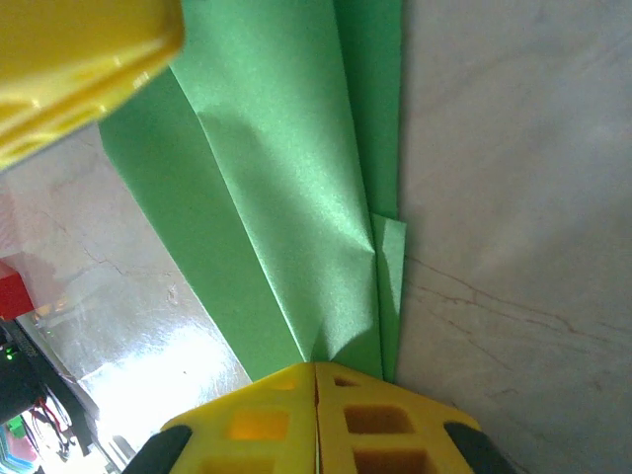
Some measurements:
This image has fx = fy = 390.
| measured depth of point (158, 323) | 14.8cm |
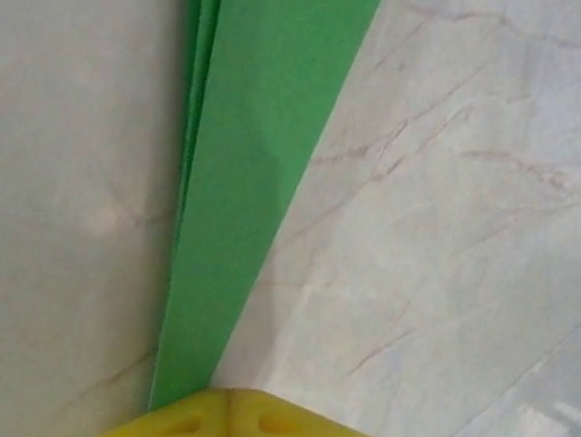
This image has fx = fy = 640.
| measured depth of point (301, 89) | 8.5cm |
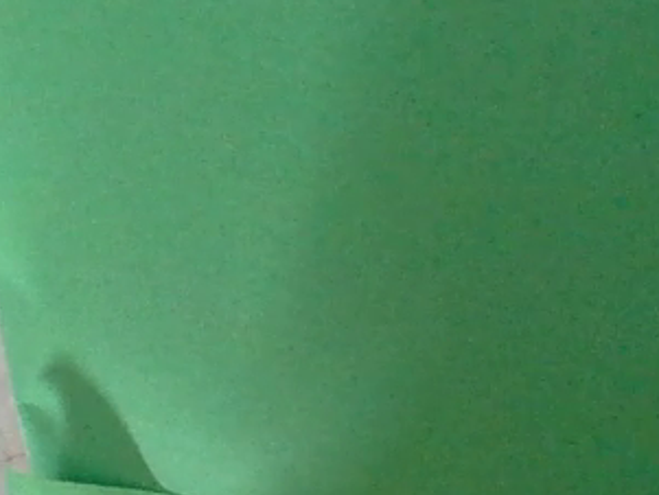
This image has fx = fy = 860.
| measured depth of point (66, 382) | 10.1cm |
